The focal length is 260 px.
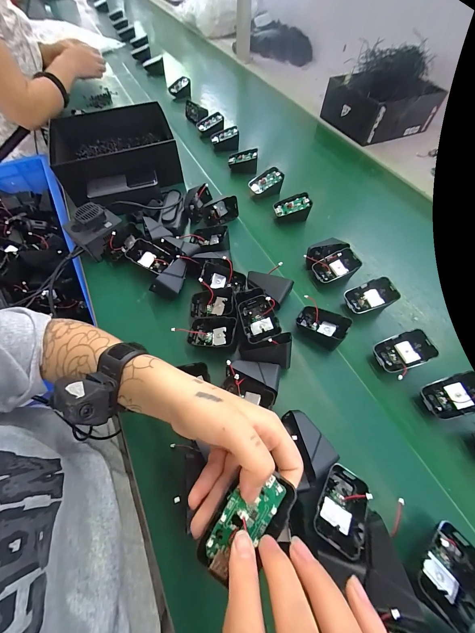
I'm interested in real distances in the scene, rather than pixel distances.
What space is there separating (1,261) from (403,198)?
90.1 cm

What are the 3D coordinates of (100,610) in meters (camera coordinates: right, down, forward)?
(-0.125, 0.270, 0.235)

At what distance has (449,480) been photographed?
0.288 metres

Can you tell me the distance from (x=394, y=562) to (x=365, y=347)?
0.776 feet

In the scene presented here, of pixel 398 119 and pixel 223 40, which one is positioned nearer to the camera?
pixel 398 119

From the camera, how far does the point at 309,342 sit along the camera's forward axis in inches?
14.62

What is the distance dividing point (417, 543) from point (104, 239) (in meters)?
0.560

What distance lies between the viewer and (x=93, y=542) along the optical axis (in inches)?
10.34

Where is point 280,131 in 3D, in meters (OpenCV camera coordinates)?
(0.177, -0.769, 1.063)

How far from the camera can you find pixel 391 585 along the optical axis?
0.214 meters

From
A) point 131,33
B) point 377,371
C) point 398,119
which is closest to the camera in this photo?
point 377,371

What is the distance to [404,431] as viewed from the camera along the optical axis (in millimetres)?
321

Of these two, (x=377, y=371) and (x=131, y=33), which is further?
(x=131, y=33)

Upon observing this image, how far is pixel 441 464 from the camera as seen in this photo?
29.8 centimetres

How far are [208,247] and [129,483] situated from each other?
351 mm

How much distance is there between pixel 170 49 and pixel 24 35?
106.3cm

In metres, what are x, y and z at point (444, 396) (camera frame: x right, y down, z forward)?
(0.262, 0.101, 0.324)

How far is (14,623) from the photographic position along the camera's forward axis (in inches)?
6.24

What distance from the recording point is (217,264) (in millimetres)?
403

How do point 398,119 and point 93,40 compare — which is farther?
point 93,40

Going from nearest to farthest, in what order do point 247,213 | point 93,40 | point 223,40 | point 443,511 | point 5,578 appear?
1. point 5,578
2. point 443,511
3. point 247,213
4. point 93,40
5. point 223,40

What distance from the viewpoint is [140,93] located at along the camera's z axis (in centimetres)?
87.7

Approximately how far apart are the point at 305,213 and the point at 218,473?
0.456 meters
